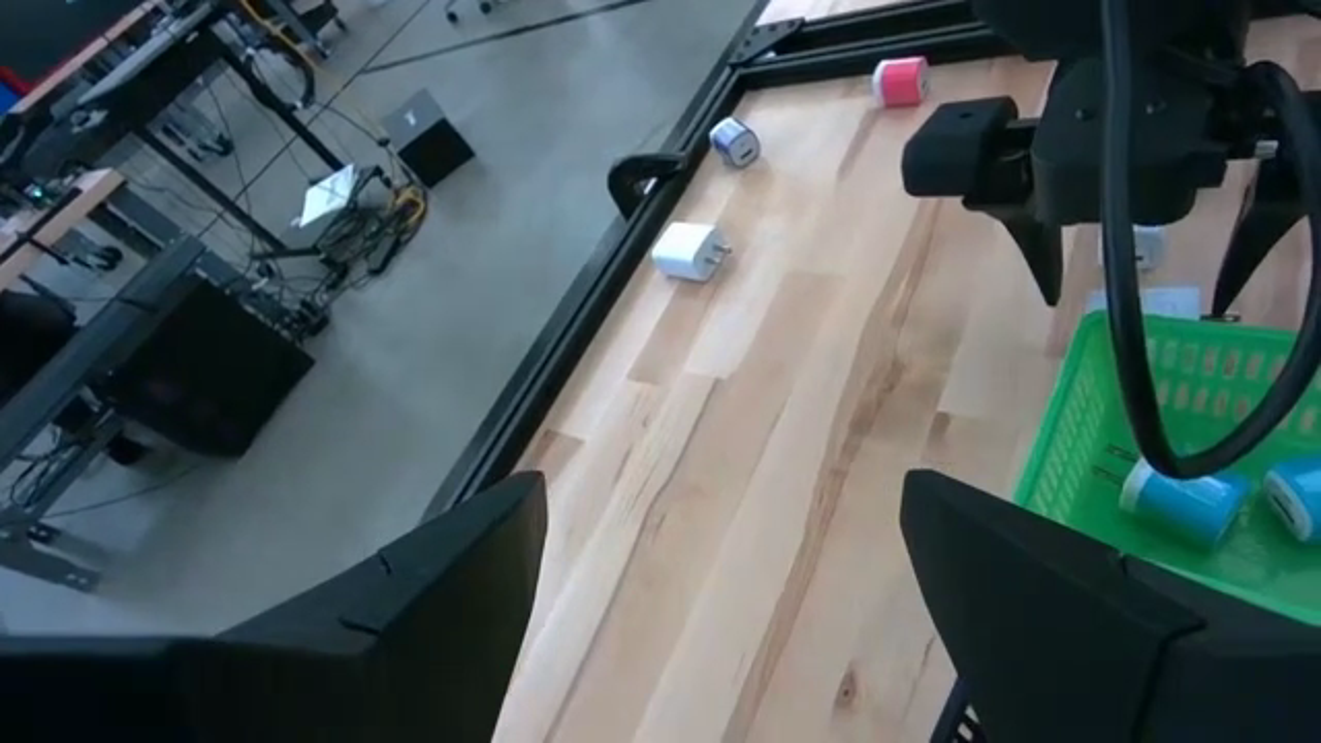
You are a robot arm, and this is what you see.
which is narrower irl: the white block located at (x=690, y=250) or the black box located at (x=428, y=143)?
white block
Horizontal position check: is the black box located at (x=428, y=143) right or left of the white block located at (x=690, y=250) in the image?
left
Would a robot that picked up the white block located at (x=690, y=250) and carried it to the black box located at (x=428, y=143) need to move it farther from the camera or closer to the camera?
farther
